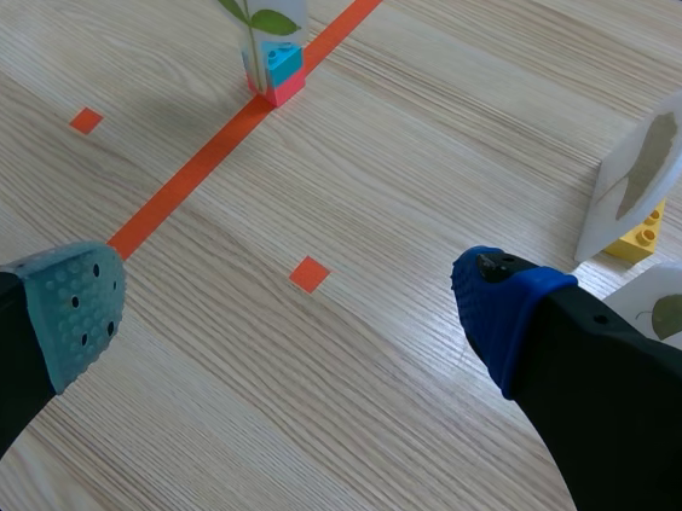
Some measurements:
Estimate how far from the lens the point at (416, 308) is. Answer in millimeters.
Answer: Roughly 304 mm
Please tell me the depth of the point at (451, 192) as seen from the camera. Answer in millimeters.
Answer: Roughly 339 mm
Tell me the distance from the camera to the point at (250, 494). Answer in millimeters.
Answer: Roughly 259 mm
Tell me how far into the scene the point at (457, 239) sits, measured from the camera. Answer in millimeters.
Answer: Roughly 324 mm
